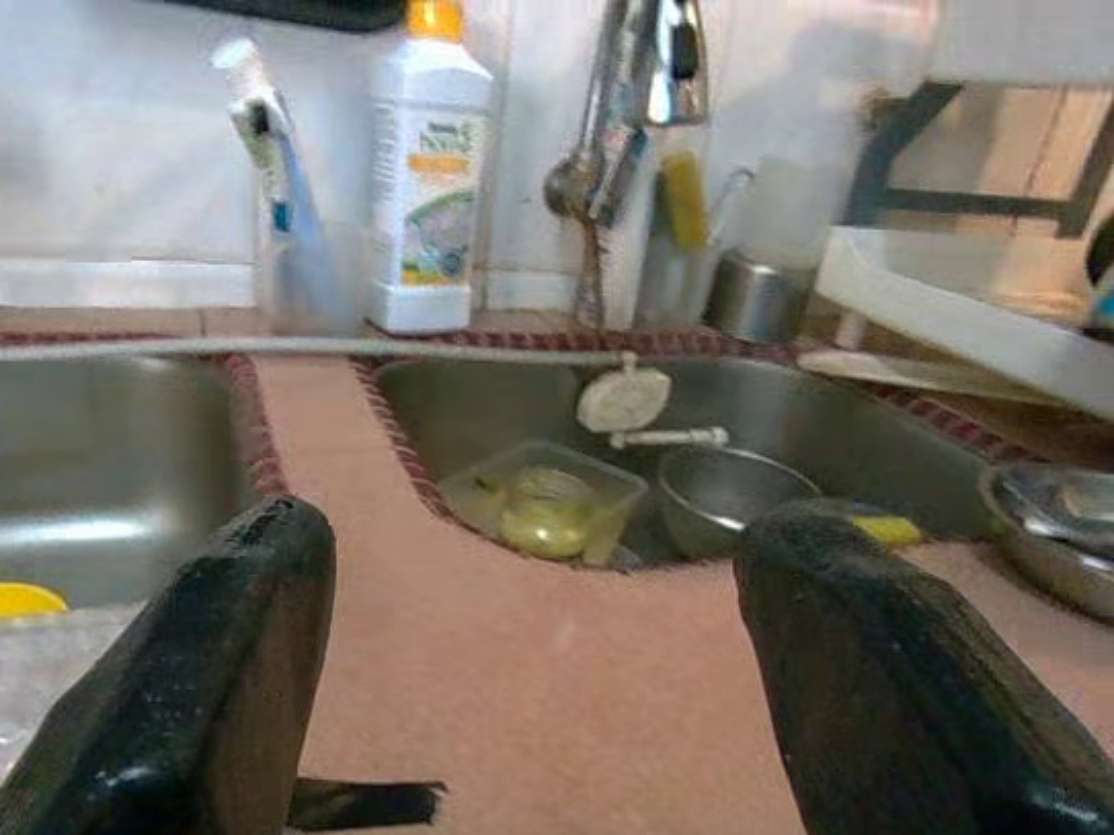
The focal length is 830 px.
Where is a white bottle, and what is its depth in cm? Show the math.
Position in the image: (429, 87)
Edge pixels: (373, 166), (480, 167)
Apparent size = √((480 − 373)² + (167 − 166)²) = 107 px
Actual size ≈ 7.8 cm
Distance = focal length × actual size ÷ apparent size = 830 × 7.8 ÷ 107 = 60.5 cm
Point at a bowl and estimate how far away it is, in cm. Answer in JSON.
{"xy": [717, 491], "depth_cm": 70.3}
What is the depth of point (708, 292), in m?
0.728
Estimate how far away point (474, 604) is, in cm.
33.0
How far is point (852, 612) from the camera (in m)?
0.076
